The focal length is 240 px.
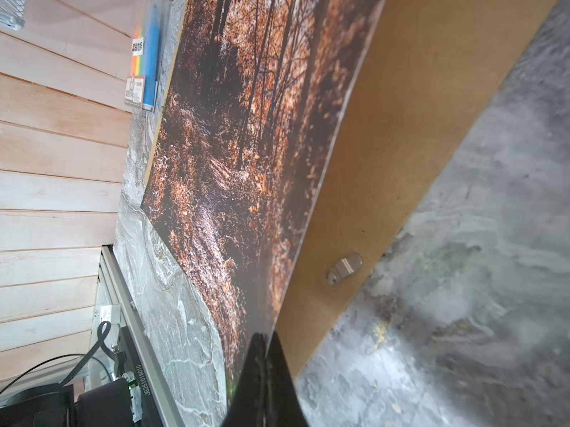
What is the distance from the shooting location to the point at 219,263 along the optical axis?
181mm

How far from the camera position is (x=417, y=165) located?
0.104 metres

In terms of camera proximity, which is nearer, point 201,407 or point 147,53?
point 201,407

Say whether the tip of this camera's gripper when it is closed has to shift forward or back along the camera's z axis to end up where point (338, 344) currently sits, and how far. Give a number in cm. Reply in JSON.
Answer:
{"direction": "forward", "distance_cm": 3.2}

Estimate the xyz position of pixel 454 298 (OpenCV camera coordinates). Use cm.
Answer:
(6.4, 3.0, 9.8)

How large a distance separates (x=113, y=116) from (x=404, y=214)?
51.8 cm

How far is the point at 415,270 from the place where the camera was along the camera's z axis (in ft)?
0.347

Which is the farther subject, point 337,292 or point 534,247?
point 337,292

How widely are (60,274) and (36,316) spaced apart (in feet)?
0.316

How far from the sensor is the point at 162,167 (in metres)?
0.265

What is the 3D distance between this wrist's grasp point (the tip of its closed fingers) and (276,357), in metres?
0.019

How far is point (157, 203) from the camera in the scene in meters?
0.273

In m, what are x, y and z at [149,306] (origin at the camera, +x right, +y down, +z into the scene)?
(-0.176, 0.113, 0.296)

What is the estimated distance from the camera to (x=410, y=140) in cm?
10.5

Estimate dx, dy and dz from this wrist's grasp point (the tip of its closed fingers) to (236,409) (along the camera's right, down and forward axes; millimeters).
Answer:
(-2, -3, -35)

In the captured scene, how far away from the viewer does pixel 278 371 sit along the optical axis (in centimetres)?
7.2

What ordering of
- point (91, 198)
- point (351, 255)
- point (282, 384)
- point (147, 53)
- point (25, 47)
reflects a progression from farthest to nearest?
point (91, 198) → point (25, 47) → point (147, 53) → point (351, 255) → point (282, 384)

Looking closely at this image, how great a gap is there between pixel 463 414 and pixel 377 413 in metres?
0.034

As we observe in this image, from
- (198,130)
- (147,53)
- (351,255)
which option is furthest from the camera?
(147,53)

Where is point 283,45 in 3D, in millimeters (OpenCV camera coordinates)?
(-1, -87, 130)

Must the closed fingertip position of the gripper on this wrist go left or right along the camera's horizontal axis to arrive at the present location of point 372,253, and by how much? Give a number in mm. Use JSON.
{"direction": "right", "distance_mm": 50}

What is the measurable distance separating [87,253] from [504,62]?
2.109 feet

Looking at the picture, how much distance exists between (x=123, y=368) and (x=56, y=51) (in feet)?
1.537

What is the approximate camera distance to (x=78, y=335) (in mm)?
523

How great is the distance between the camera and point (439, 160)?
99 millimetres

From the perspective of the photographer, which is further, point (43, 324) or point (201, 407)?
point (43, 324)
